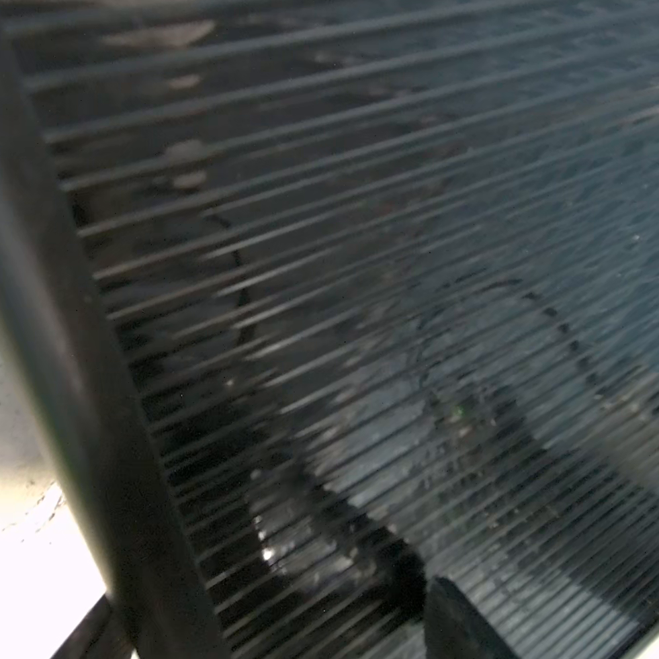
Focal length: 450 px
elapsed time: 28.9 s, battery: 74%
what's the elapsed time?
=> 28.9 s
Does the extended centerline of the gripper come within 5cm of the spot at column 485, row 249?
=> No.
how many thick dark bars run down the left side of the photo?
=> there's one thick dark bar on the left.
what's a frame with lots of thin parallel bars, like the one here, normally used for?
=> it's normally used to hold or cover things while letting air or water pass through the gaps.
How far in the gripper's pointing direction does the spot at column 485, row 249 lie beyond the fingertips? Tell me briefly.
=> Around 1.6cm to go.
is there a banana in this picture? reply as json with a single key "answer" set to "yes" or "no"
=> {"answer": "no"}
